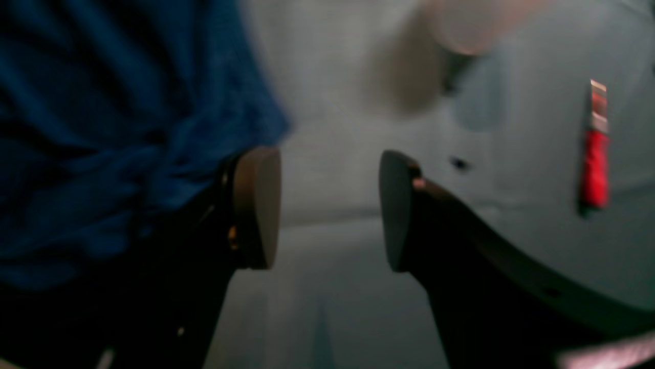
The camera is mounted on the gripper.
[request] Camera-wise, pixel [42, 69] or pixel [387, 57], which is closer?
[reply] pixel [42, 69]
